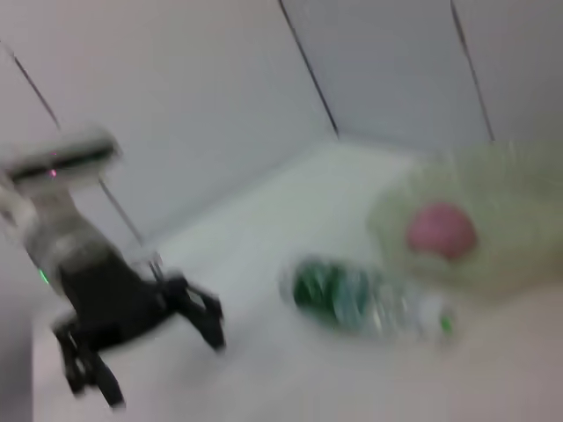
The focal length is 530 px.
(1) Tell me the distance between pixel <296, 100> and pixel <379, 162>. Give it in inches.
Solution: About 8.4 in
(2) Could you check which is nearer to the camera, pixel <500, 221> or pixel <296, 100>?
Solution: Pixel <500, 221>
(3) How long would a straight line from pixel <510, 310> to pixel <500, 221> be? Give it in inches.
Solution: About 5.3 in
